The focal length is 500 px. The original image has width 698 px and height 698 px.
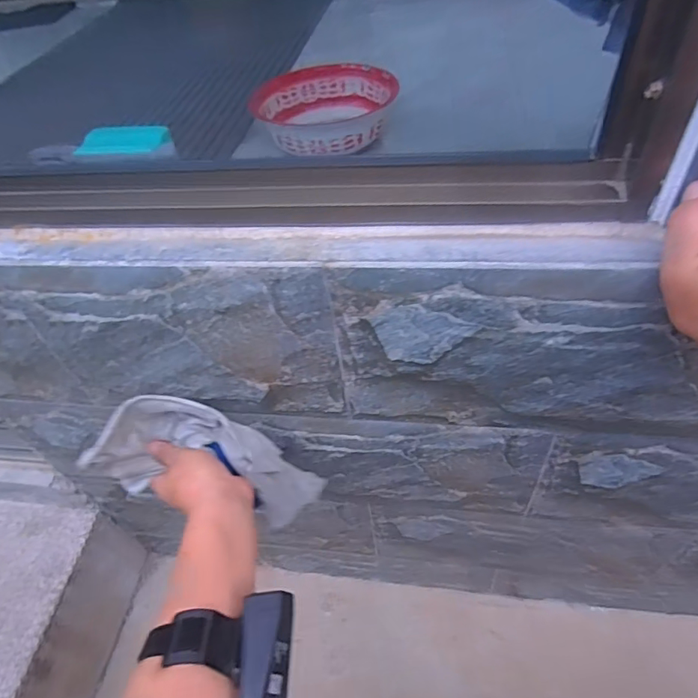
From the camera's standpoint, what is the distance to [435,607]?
0.81 meters

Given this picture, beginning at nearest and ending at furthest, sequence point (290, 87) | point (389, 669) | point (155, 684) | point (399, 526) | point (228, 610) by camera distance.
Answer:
point (155, 684) → point (228, 610) → point (399, 526) → point (389, 669) → point (290, 87)

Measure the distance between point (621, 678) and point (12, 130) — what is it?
1.82 meters

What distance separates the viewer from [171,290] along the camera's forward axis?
1.290 feet

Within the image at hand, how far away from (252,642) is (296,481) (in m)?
0.22

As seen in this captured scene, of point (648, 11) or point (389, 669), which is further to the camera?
point (389, 669)

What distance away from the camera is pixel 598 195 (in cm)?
34.5

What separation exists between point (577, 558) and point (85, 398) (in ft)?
2.14

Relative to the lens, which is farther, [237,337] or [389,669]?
[389,669]

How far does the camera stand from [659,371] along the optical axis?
1.271 feet

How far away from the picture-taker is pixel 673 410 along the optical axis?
1.377ft

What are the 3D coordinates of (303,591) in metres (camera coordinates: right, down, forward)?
(-0.077, 0.411, 0.843)

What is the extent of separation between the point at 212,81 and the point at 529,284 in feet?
5.45

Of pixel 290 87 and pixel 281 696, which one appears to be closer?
pixel 281 696

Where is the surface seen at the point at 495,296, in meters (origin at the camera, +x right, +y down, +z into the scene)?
(0.105, -0.037, 0.357)

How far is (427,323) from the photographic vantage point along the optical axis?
38.3cm

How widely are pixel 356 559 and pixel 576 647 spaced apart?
0.35 meters

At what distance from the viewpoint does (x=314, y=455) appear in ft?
1.82

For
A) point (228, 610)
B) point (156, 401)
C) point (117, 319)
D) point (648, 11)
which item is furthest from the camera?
point (156, 401)

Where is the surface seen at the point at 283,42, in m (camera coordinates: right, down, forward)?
(-0.238, -1.116, 1.808)

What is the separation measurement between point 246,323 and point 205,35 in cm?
184.5

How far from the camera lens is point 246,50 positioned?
1766mm

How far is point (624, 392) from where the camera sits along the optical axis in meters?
0.41
